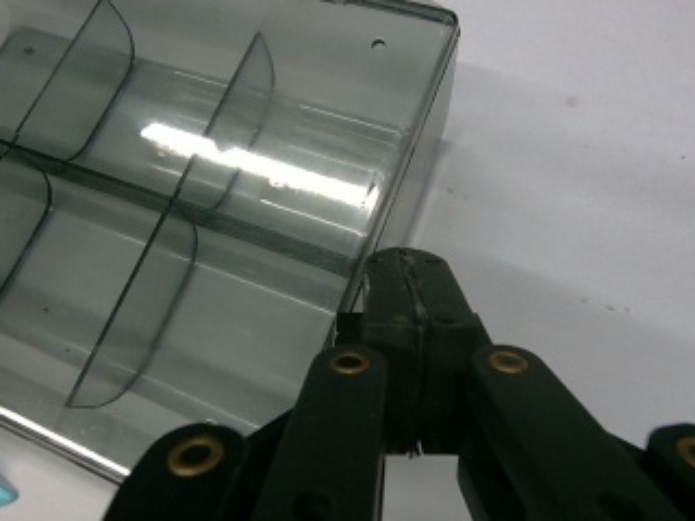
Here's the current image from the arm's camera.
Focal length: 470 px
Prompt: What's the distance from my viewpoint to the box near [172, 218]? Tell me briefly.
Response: About 162 millimeters.

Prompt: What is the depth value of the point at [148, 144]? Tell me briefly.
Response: Depth: 172 millimeters.

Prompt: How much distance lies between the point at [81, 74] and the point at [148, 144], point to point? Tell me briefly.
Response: Roughly 46 millimeters.

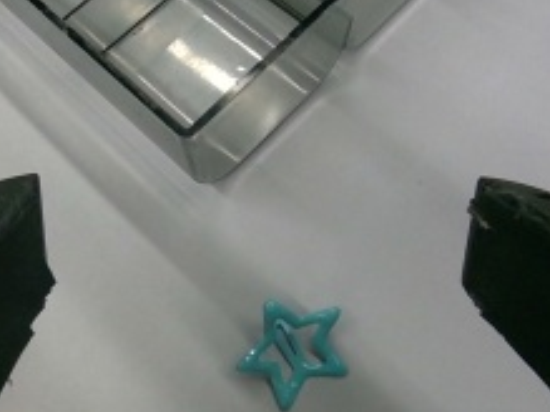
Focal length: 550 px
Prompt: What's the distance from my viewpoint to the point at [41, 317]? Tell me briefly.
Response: About 148 millimeters.

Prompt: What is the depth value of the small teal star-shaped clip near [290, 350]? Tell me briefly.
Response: Depth: 145 millimeters.

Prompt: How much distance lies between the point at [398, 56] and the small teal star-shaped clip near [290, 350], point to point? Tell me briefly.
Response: Roughly 97 millimeters.

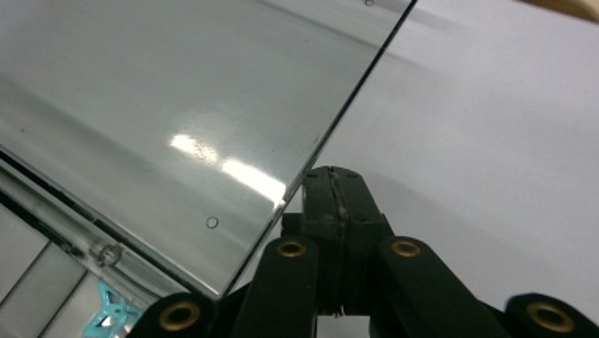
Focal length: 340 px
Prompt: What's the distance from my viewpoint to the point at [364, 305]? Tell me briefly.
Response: About 80 millimeters.

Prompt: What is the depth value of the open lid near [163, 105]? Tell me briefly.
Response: Depth: 151 millimeters.

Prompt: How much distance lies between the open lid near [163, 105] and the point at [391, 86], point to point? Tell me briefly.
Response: Roughly 98 millimeters.

